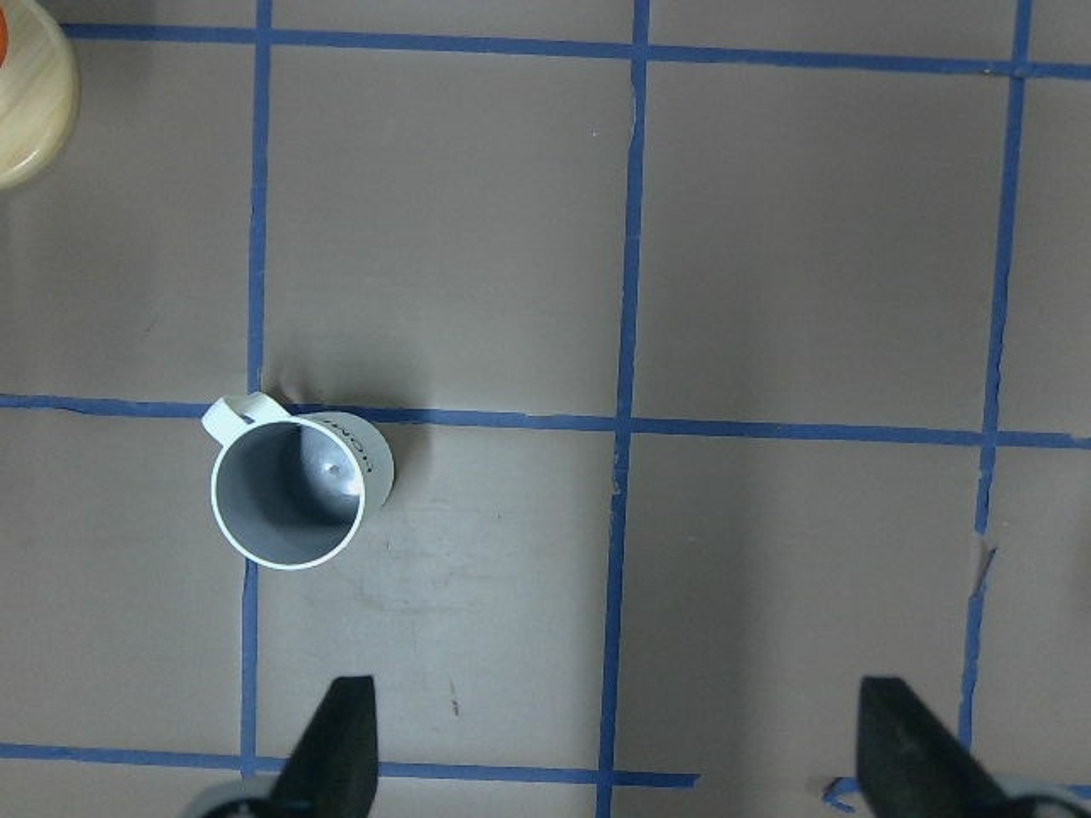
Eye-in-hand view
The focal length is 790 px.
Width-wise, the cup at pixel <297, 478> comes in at 0.112 metres.
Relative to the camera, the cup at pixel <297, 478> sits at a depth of 0.526 metres.
